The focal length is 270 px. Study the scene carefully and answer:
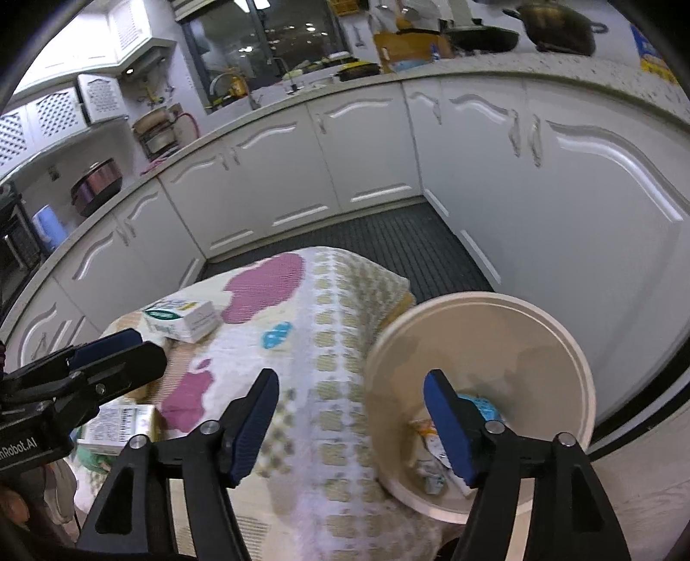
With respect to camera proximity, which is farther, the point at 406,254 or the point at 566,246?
the point at 406,254

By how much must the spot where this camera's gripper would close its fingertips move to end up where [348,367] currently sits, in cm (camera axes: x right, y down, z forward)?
(0.0, 1.5, 8.9)

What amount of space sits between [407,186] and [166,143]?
1.664 metres

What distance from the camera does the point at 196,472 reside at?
0.054 meters

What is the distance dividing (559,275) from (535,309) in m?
0.257

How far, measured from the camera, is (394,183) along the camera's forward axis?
1.321m

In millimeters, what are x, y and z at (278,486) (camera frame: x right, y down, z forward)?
(-50, 130, 157)

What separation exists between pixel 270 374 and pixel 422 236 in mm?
1183

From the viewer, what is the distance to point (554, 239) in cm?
40.1

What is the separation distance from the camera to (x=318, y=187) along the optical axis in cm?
131.5

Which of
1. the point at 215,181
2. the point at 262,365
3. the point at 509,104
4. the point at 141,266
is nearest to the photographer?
the point at 262,365

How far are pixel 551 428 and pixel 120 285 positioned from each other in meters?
1.382

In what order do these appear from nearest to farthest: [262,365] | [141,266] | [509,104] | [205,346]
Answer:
[262,365], [205,346], [509,104], [141,266]

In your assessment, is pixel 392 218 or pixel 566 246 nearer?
pixel 566 246

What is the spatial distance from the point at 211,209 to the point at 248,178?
0.304 meters

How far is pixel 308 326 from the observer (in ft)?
0.849

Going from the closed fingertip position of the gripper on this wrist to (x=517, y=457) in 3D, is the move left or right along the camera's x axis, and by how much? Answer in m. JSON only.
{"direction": "right", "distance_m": 0.049}

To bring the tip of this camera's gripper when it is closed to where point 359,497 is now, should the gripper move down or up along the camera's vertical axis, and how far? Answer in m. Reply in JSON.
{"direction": "down", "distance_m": 0.089}

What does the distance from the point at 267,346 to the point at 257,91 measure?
1815 millimetres

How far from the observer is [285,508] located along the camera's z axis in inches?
5.66

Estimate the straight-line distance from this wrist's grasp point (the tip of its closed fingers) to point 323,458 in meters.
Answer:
0.082

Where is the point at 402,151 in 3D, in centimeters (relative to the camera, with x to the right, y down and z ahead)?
(28.0, -79.8, 118.7)

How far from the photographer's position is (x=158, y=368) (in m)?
0.102

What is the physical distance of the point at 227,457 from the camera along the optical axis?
6.5 centimetres

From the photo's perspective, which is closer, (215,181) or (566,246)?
(566,246)

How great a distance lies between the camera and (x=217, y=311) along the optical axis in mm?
323

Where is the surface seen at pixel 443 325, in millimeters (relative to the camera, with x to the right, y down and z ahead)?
(127, 25, 335)
